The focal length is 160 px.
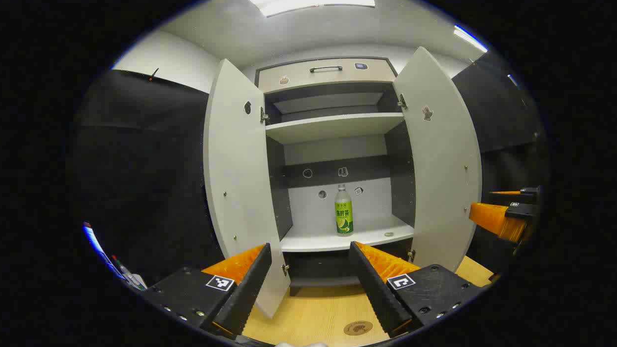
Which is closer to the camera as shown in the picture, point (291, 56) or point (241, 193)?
point (241, 193)

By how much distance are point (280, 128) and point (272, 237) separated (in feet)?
1.282

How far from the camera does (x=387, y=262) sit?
9.7cm

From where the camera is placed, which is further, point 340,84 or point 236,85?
point 340,84

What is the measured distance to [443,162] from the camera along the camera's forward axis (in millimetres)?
272

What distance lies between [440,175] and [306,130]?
18.24 inches

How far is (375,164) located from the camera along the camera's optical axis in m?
0.692

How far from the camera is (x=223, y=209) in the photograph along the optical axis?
0.249 m

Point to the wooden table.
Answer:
(310,312)

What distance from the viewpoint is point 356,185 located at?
2.298ft

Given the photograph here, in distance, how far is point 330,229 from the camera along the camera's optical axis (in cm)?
61.6

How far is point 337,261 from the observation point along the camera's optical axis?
1.956 ft

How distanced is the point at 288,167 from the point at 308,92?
0.382m

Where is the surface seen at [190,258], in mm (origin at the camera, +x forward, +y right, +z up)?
(596, -689, -558)

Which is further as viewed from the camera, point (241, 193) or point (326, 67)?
point (326, 67)

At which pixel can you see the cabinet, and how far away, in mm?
(335, 144), 710 mm

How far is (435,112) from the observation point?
0.261 m

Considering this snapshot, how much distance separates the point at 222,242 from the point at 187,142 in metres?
0.848

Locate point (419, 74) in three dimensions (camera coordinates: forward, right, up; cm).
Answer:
(25.7, 29.3, 30.0)
